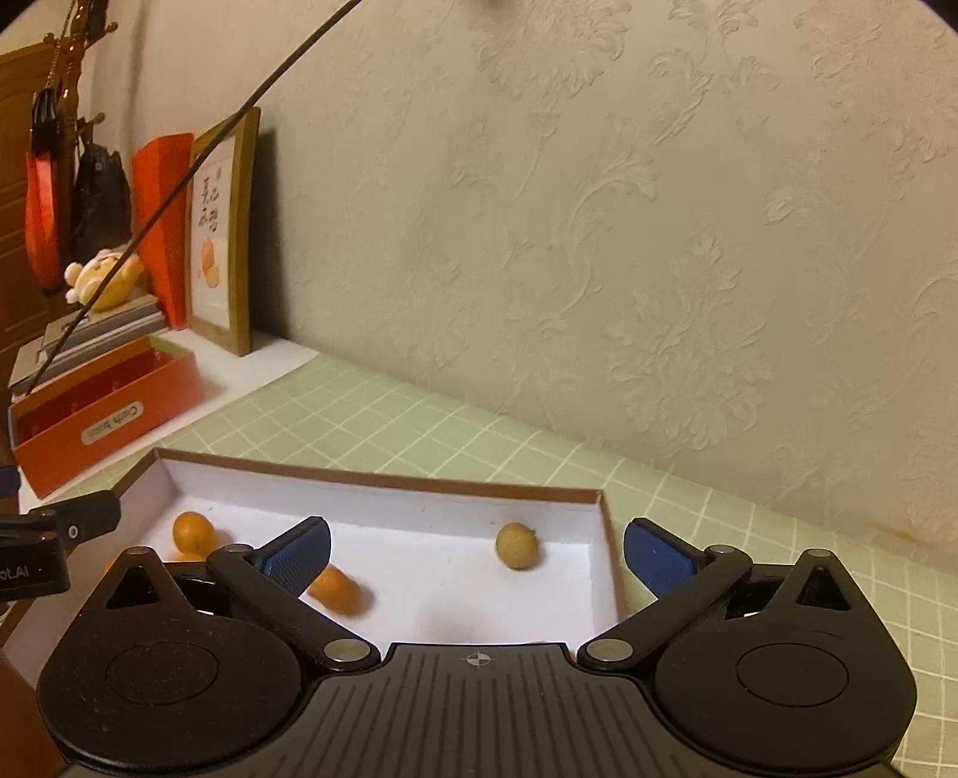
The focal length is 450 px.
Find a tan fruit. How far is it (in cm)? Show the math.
Pixel: (517, 545)
Endpoints: (494, 546), (540, 546)
Size in the image = 540 - 494 = 46 px
Physical size ~ 2.6 cm
Distance from the camera = focal length * physical size / size in the image = 450 * 2.6 / 46 = 25.4 cm
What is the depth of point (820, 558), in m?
0.073
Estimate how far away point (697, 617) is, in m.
0.064
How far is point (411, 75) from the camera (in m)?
0.333
